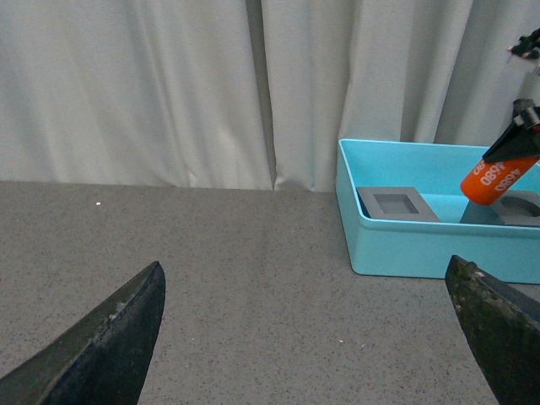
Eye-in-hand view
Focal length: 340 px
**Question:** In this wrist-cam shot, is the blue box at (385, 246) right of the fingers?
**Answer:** Yes

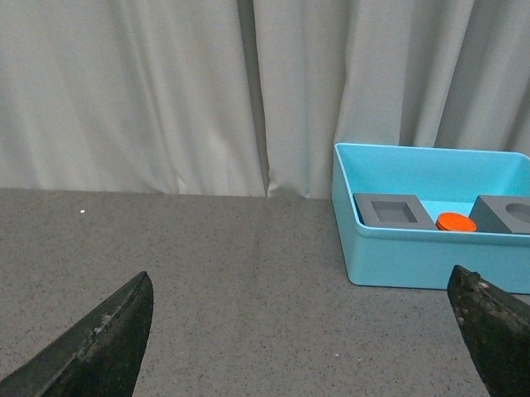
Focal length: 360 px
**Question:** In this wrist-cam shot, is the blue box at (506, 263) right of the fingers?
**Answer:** Yes

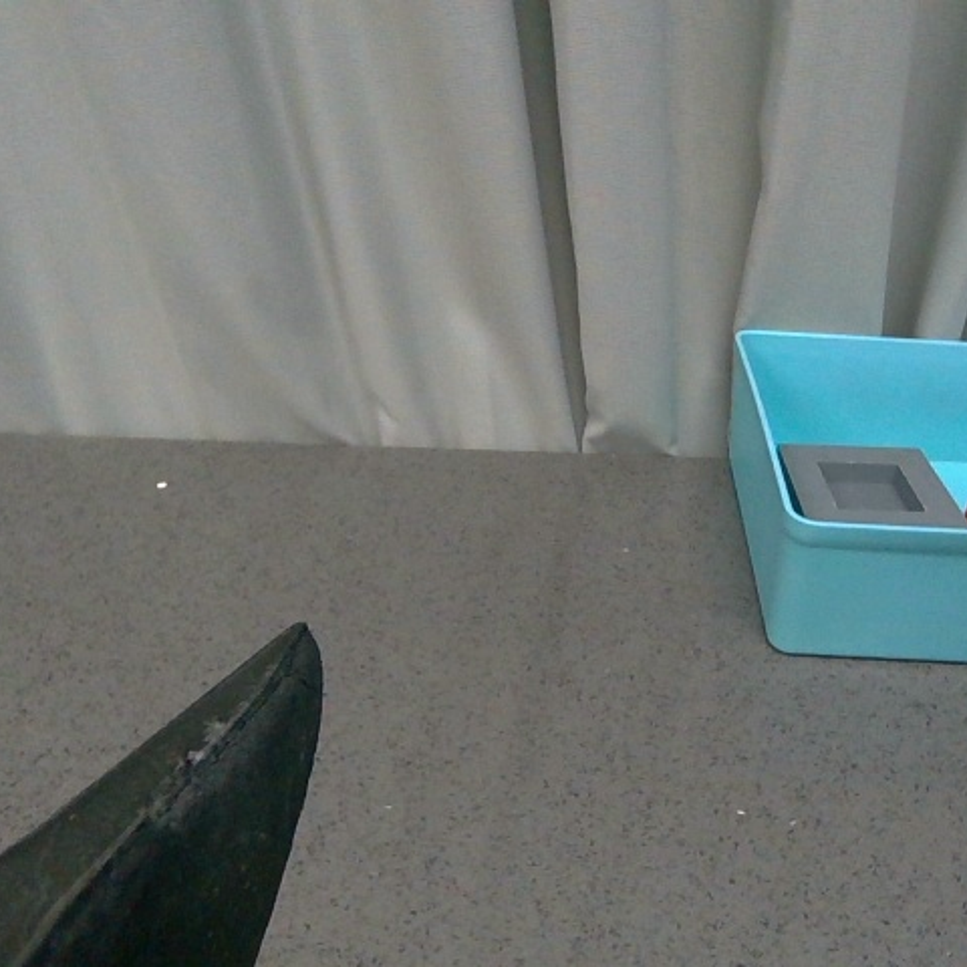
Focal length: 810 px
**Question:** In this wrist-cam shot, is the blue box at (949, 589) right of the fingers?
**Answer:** Yes

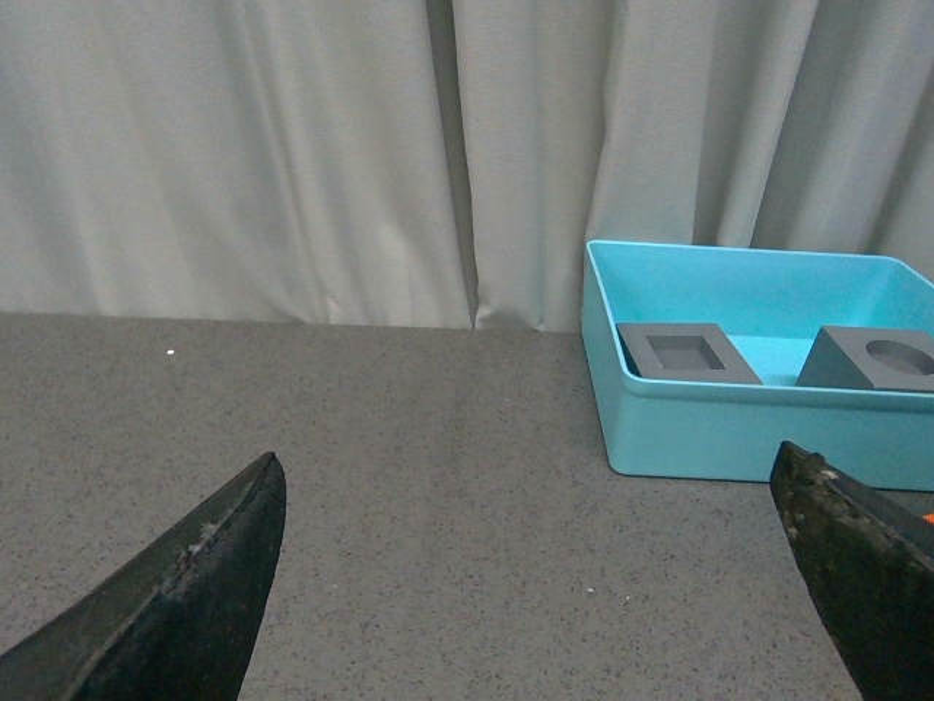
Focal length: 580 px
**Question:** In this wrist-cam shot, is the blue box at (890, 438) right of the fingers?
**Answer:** Yes

